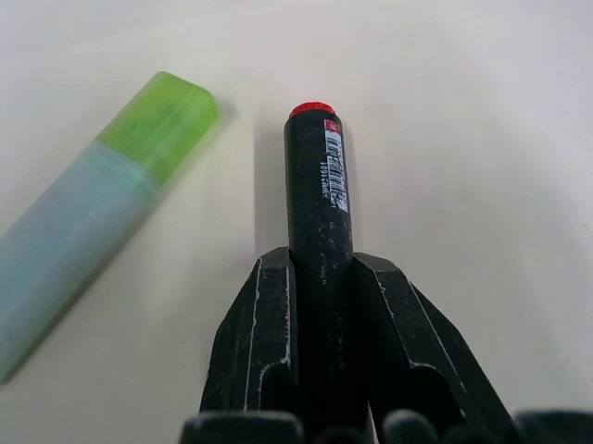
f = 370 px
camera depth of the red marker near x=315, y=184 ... 0.10 meters
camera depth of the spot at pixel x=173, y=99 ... 0.12 meters
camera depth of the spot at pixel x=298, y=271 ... 0.09 meters
